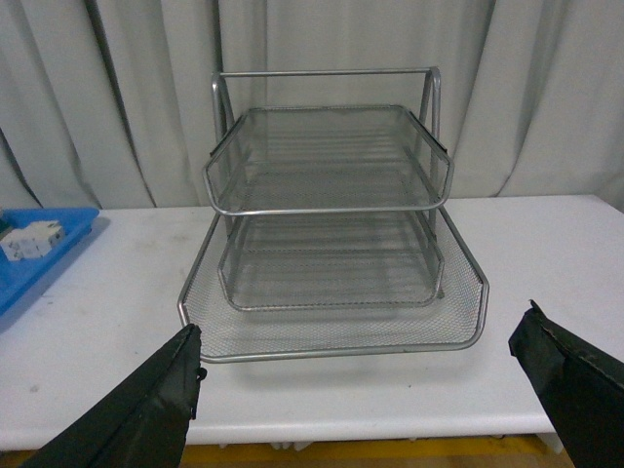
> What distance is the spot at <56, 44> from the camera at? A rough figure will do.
0.57 m.
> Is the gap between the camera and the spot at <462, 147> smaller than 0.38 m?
No.
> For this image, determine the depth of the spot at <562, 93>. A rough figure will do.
0.61 m.
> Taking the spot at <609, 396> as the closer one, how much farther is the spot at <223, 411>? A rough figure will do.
0.30 m.
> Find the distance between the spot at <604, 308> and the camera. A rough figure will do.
0.49 m.
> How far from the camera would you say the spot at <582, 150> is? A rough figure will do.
0.68 m.
